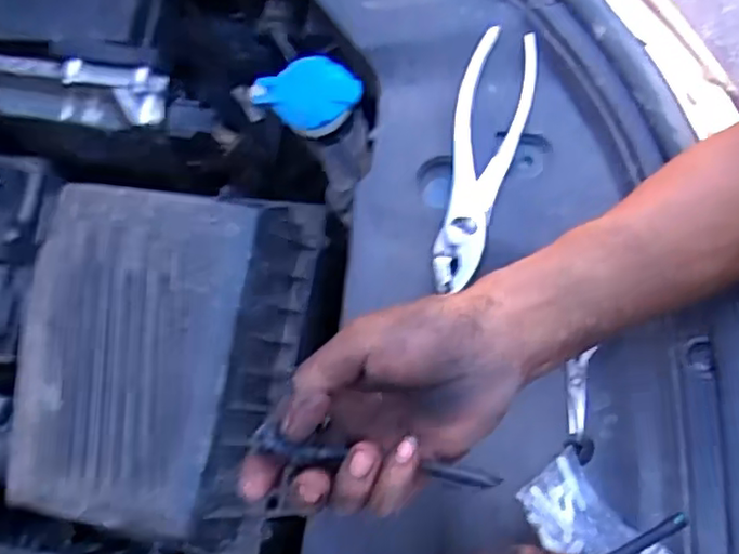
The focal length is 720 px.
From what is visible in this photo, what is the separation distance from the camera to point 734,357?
414mm

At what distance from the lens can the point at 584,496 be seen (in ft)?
1.42

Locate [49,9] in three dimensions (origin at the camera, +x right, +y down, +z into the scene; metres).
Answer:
(-0.290, -0.245, 0.698)

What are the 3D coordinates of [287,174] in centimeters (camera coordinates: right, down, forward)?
(-9.1, -11.7, 83.9)

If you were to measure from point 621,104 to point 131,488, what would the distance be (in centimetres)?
44.2

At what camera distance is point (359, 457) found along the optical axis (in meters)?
0.33

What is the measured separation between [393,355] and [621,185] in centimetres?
23.7

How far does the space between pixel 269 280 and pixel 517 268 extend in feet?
0.90

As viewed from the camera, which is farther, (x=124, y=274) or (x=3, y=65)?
(x=3, y=65)

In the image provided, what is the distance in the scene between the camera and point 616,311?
1.190 feet

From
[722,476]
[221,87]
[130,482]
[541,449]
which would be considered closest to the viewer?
[722,476]

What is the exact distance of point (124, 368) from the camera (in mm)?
559

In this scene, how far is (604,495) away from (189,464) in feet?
0.98

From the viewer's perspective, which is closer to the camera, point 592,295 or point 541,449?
point 592,295

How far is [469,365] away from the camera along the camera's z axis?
1.116 feet

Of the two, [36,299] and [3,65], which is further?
[3,65]

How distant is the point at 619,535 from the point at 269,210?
0.37 meters

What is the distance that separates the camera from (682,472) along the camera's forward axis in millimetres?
415

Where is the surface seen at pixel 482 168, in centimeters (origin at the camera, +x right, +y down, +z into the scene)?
(7.9, -7.6, 50.0)

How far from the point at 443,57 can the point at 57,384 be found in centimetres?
37.5

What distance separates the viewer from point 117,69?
26.21 inches

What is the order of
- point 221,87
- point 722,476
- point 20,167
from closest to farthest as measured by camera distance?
1. point 722,476
2. point 20,167
3. point 221,87

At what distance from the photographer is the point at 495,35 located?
1.680 ft
